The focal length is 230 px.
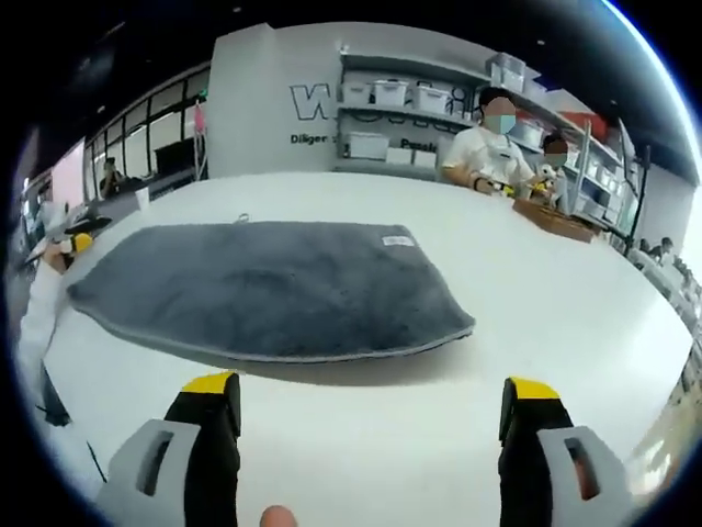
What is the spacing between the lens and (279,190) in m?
0.71

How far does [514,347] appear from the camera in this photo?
20.8 centimetres

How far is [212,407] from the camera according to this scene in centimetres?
6.4

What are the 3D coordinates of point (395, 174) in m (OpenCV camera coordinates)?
(0.374, -1.140, 2.453)

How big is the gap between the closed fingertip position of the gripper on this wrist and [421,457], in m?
0.08

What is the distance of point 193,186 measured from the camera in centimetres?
91.2

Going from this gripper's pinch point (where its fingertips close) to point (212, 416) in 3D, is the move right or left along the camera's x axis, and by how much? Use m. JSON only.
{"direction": "left", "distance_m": 0.066}

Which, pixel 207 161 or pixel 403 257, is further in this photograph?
pixel 207 161

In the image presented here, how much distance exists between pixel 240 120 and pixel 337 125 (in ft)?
3.96

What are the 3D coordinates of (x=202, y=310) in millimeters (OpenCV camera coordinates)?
(-186, 42, 220)

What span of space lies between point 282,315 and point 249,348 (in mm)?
52

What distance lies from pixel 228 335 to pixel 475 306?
28.5 cm

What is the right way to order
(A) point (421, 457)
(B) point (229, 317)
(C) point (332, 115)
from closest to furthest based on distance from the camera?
(A) point (421, 457)
(B) point (229, 317)
(C) point (332, 115)

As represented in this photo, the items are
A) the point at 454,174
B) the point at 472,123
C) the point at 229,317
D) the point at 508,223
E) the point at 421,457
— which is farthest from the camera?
the point at 472,123

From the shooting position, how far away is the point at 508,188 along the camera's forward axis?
95.8 centimetres

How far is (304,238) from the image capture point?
380 mm

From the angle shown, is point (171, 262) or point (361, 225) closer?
point (171, 262)

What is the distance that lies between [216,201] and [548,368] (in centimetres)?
87.0

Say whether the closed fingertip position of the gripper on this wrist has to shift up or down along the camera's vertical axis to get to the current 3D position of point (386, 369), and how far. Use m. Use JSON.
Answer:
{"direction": "down", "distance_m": 0.027}

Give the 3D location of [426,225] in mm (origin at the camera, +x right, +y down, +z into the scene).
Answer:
(142, -108, 497)

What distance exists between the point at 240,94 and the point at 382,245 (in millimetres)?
2958

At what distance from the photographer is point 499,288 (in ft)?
1.00

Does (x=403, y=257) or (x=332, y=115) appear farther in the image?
(x=332, y=115)

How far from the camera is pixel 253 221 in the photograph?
18.24 inches

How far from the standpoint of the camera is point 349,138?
6.678 feet

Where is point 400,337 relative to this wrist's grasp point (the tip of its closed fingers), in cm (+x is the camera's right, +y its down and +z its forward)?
(2.5, 0.5, 8.4)

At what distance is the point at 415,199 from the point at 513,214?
41.9 cm
